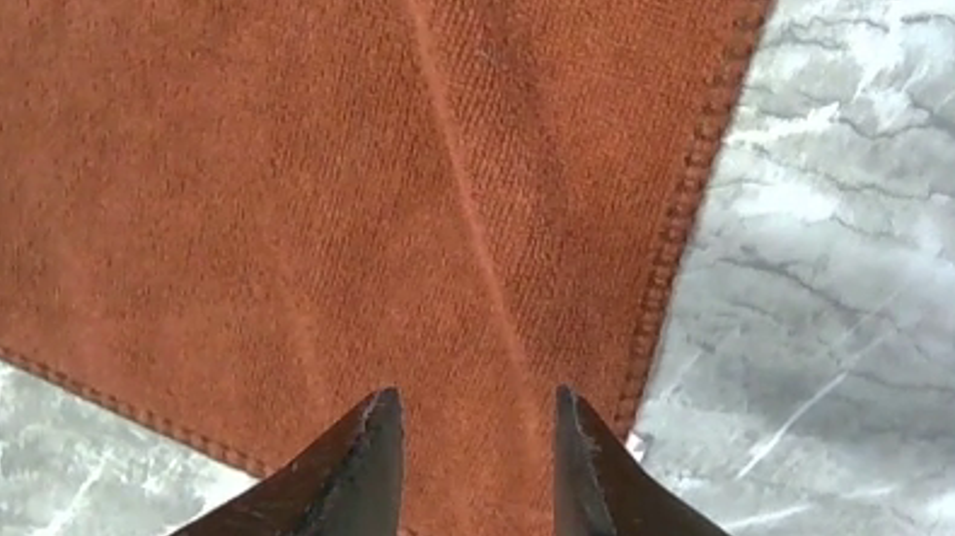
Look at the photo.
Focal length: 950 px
lateral correction for the rust-brown towel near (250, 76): Left.
the rust-brown towel range from camera: 179 mm.
